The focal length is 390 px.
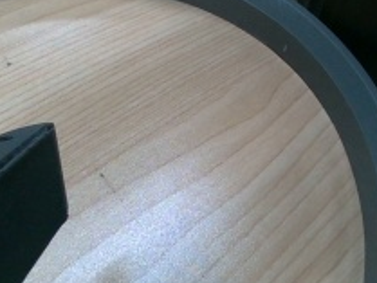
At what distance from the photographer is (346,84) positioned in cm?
16.1

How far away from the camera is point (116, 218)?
0.483 ft

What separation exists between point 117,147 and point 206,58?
0.062 meters

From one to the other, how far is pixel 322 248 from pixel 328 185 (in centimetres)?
2.7

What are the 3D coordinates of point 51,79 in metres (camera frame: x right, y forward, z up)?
(-0.059, 0.179, 0.027)

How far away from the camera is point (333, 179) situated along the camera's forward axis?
0.158m

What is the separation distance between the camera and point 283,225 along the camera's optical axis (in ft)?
0.482

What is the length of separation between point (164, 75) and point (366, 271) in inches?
4.67

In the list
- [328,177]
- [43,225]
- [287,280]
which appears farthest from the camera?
[328,177]

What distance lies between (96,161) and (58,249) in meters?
0.036

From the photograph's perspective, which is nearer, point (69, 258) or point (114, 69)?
point (69, 258)

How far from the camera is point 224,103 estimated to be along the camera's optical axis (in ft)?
0.577

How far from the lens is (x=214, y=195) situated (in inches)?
6.02

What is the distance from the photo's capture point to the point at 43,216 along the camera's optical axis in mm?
87

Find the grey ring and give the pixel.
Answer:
(357, 103)

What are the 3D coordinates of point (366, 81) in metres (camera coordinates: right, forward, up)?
(0.075, 0.157, 0.025)

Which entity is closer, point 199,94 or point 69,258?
point 69,258

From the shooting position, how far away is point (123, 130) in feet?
0.547
